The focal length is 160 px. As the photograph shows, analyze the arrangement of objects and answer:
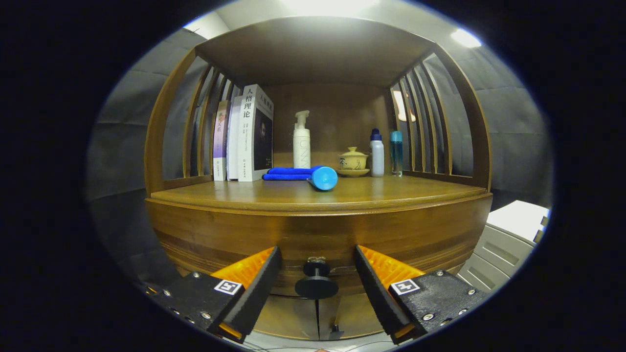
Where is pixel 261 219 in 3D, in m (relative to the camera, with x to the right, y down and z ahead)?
(-0.053, 0.041, 0.142)

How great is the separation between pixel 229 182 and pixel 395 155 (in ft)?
1.422

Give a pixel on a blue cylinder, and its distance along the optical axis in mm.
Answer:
(324, 178), 213 mm

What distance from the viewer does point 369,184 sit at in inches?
10.61

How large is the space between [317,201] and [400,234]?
3.85 inches

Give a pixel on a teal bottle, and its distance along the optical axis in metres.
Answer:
[396,152], 0.409 metres

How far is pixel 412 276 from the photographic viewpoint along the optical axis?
76 millimetres

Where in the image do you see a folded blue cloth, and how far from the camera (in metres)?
(288, 171), 0.353 metres

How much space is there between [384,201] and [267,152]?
1.210ft

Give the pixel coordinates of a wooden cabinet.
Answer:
(318, 49)

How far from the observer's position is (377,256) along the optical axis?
0.119m

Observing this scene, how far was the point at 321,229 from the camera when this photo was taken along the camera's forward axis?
0.469 feet

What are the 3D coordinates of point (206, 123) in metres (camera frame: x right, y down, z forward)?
(-0.268, -0.161, 0.291)

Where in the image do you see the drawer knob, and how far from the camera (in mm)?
(316, 282), 105 mm

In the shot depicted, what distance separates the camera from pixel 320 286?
4.13 inches

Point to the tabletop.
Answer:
(391,188)

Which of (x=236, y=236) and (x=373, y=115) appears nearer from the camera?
(x=236, y=236)

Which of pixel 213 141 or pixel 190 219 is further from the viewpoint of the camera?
pixel 213 141

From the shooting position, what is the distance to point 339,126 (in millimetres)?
485

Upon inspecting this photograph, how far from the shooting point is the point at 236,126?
0.316 meters

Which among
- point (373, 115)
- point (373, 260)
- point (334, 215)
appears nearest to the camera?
point (373, 260)

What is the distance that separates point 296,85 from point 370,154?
1.230 ft

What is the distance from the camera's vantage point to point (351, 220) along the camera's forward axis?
5.60 inches
